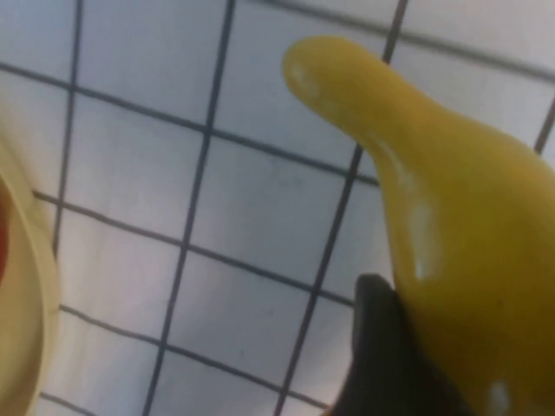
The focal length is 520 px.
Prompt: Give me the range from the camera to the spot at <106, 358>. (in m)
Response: approx. 0.217 m

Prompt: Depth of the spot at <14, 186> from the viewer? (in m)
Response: approx. 0.198 m

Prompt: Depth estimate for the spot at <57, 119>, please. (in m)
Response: approx. 0.200 m

